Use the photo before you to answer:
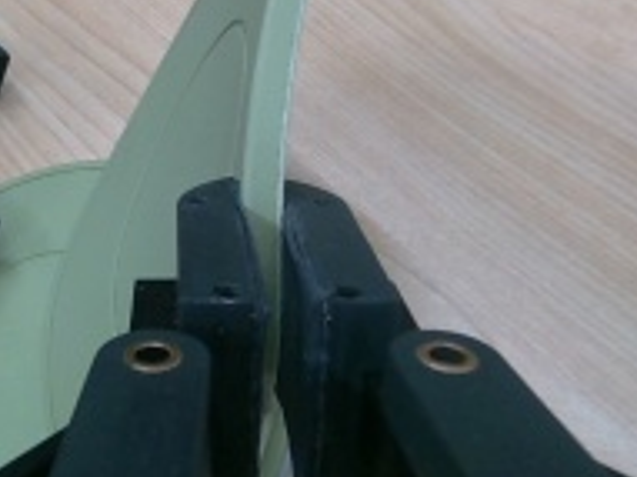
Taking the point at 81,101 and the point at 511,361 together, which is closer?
the point at 511,361

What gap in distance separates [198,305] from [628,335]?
0.520ft

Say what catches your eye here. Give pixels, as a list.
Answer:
- plate (221, 128)

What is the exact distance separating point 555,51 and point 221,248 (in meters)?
0.20

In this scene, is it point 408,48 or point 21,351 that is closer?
point 21,351

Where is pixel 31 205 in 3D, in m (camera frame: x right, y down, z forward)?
(-0.103, -0.012, 0.247)

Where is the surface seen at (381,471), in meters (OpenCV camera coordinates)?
(0.006, 0.024, 0.079)

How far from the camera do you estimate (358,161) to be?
24.6 cm

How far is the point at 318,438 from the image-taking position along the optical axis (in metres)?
0.08

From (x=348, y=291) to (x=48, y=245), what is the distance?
0.18 metres

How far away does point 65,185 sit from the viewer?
9.81 inches

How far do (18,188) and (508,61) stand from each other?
0.585 feet

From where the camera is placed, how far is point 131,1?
31.1 centimetres

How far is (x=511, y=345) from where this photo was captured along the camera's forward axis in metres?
0.21

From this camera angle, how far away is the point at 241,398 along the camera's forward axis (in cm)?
7.9

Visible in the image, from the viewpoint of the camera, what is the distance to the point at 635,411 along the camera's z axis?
19.5 centimetres

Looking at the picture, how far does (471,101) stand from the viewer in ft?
0.82

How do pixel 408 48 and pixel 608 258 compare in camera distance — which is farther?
pixel 408 48
